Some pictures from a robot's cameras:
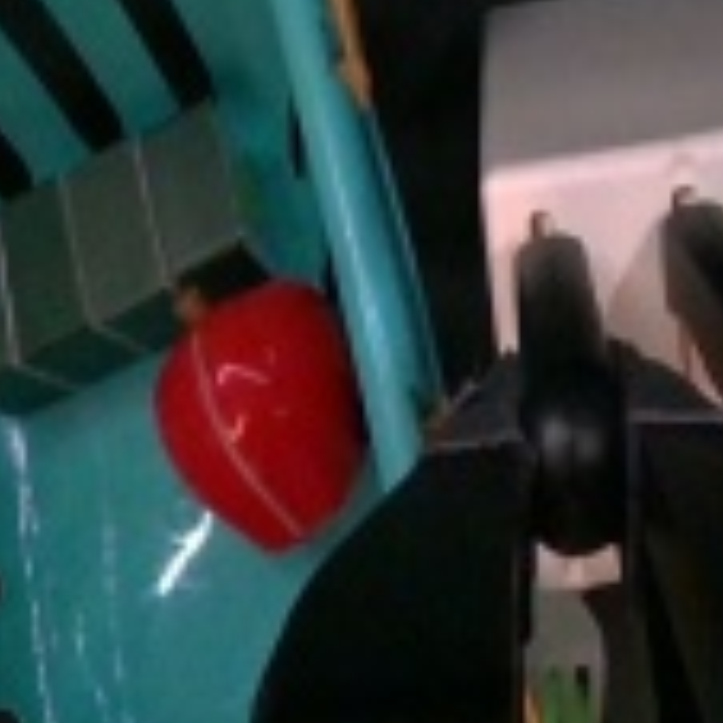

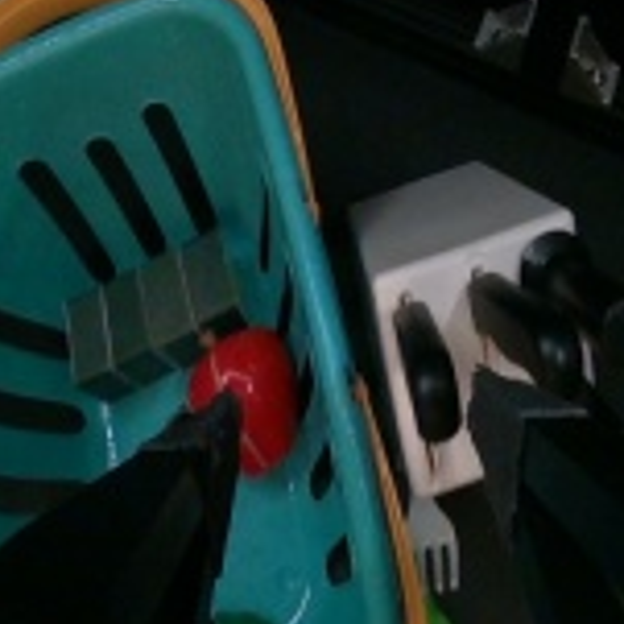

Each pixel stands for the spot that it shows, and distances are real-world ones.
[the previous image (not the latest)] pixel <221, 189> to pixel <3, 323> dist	7 cm
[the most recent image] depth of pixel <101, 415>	39 cm
